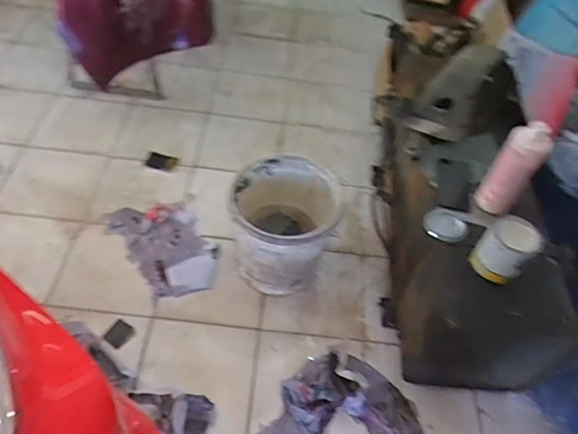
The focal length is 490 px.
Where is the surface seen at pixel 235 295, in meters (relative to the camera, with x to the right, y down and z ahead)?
(-0.155, 0.230, 1.420)

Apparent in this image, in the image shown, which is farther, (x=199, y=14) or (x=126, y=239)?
(x=199, y=14)

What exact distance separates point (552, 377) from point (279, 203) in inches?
33.19

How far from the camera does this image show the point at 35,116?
188.8cm

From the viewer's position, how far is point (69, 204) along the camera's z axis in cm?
153.3

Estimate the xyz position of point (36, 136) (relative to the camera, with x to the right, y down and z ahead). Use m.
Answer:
(-0.934, -0.297, 1.801)

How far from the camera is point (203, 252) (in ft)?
4.921

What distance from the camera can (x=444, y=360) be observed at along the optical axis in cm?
121.4

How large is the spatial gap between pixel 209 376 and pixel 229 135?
102.8 cm

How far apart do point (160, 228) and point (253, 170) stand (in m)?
0.382

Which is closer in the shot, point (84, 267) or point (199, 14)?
point (84, 267)

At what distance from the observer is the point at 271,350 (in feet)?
4.403

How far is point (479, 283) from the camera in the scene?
1.079 metres

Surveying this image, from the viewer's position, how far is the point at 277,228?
1.519m

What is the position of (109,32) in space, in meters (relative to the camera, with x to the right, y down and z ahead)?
(-0.550, -0.563, 1.493)

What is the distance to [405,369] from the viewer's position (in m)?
1.283

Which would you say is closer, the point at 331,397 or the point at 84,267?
the point at 331,397

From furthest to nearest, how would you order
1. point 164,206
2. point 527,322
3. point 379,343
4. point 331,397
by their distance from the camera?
point 164,206 > point 379,343 > point 331,397 > point 527,322

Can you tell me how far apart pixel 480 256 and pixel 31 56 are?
173.4 centimetres

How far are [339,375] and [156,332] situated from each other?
50.9 centimetres

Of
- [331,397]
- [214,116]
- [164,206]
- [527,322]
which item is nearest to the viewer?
[527,322]

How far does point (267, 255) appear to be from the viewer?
1260 millimetres

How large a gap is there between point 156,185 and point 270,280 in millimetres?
540
